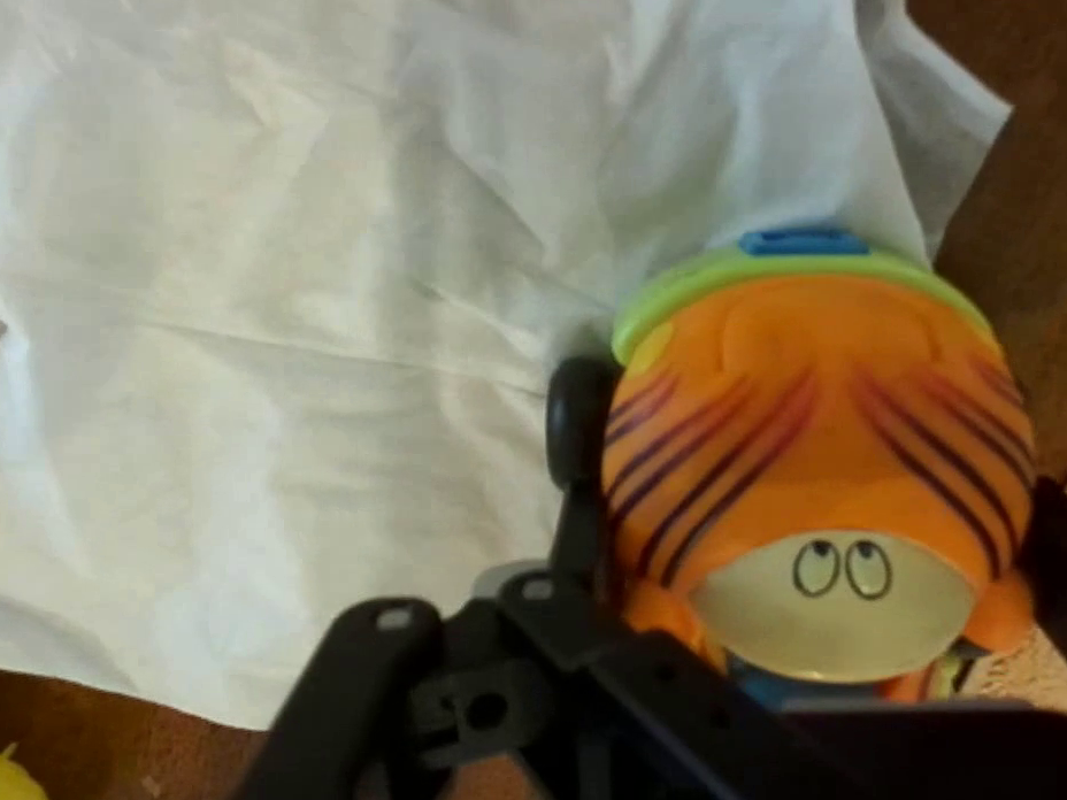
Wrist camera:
How far away does the car toy sit from the point where this was shot?
1. 12.7 centimetres 2. 19.3 centimetres 3. 29.2 centimetres
1. 12.7 centimetres
For a two-finger grasp, how wide is the car toy?
1. 43.3 centimetres 2. 12.8 centimetres 3. 7.0 centimetres 4. 23.5 centimetres
3. 7.0 centimetres
